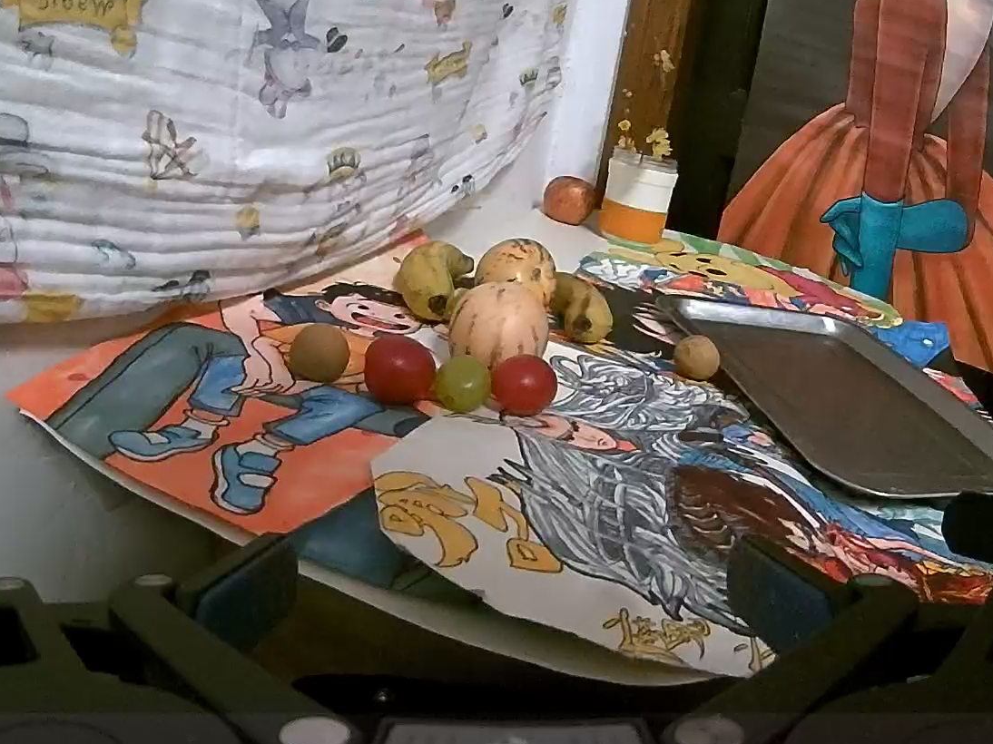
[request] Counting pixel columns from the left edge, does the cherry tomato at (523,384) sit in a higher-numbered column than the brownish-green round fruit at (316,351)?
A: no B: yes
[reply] B
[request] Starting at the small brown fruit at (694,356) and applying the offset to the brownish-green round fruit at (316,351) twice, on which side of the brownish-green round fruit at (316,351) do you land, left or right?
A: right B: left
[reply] B
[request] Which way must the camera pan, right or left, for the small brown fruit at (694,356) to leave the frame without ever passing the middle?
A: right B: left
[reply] B
